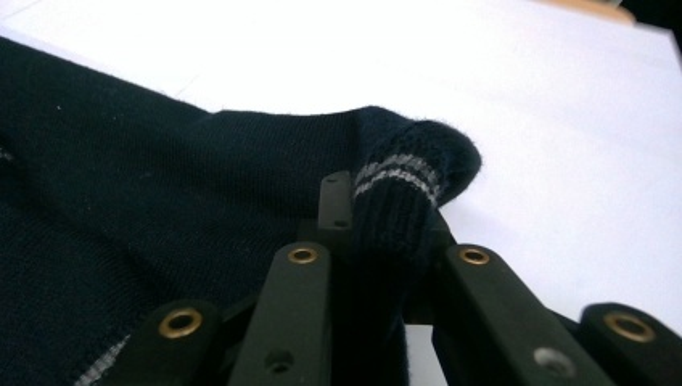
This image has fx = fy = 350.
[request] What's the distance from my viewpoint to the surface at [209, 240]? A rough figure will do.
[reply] About 13 cm from the camera.
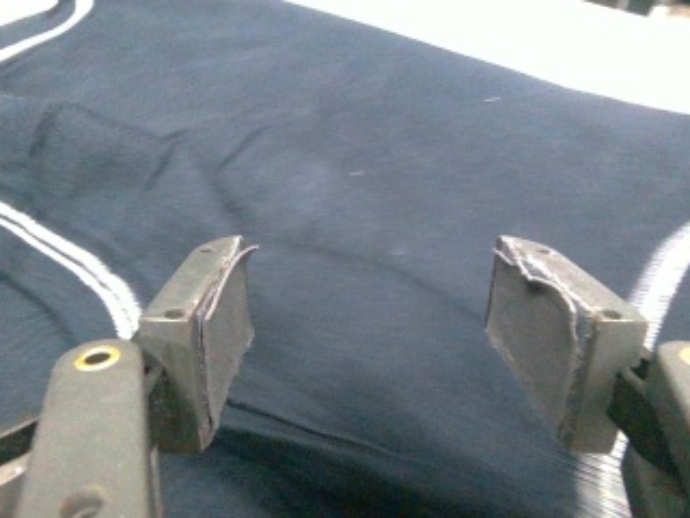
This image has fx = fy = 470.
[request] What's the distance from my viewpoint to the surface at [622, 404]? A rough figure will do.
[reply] About 7 cm from the camera.
